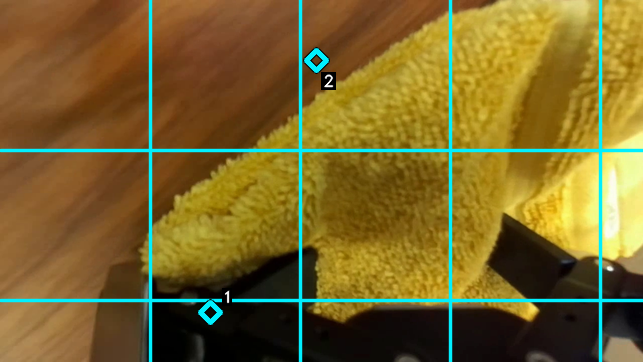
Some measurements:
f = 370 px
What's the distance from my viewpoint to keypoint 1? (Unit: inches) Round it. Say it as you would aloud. Four inches.
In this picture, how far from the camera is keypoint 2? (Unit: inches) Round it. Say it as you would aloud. Five inches.
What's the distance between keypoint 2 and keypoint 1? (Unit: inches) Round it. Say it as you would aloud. Three inches.
